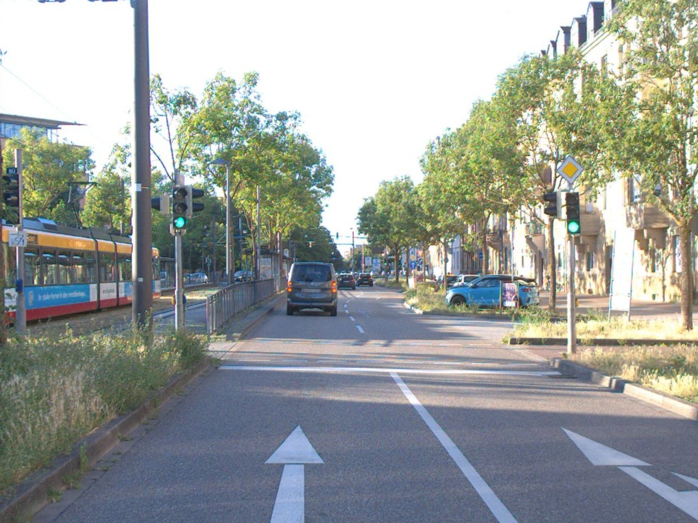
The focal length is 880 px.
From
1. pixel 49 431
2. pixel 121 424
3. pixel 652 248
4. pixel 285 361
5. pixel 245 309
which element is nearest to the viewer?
pixel 49 431

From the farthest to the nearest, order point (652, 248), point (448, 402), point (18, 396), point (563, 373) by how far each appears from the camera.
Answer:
1. point (652, 248)
2. point (563, 373)
3. point (448, 402)
4. point (18, 396)

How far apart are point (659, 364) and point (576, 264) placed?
155 ft

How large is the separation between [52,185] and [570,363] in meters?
34.7

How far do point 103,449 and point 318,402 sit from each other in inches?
148

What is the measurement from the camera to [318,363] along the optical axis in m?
15.2

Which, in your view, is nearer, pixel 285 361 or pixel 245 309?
pixel 285 361

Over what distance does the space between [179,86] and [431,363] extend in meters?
8.97

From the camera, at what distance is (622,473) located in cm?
692

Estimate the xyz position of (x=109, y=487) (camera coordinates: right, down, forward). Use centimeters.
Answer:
(-174, 157, 635)

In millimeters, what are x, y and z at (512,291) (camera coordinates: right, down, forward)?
(6026, 1051, 32316)

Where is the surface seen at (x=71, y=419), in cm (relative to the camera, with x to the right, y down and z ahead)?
(-245, 133, 770)

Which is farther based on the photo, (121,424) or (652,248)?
(652,248)

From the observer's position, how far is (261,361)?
15.4 meters

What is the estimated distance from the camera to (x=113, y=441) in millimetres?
7504

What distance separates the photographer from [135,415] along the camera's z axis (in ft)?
28.4

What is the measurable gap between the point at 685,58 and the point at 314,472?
15.5 m

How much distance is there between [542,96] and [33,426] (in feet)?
90.5

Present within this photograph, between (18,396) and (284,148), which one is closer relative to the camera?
(18,396)

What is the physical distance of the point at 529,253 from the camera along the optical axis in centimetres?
7214

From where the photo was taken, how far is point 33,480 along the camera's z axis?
523 centimetres

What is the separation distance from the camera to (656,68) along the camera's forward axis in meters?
20.3

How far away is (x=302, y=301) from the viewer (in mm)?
31130
